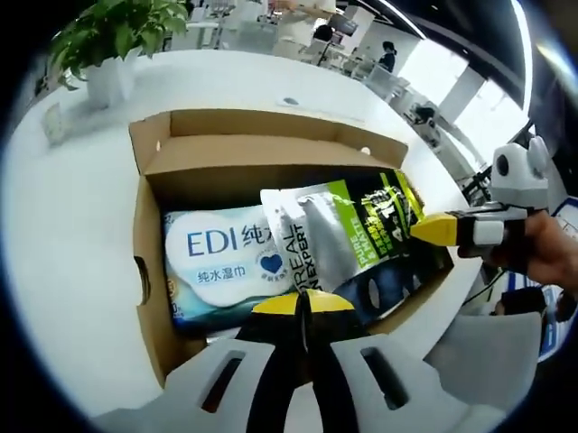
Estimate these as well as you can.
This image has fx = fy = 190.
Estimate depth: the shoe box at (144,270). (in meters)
0.08 m
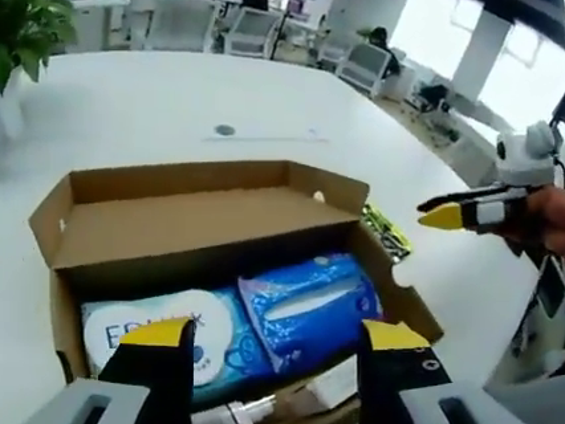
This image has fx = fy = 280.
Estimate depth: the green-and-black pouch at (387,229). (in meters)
0.44 m
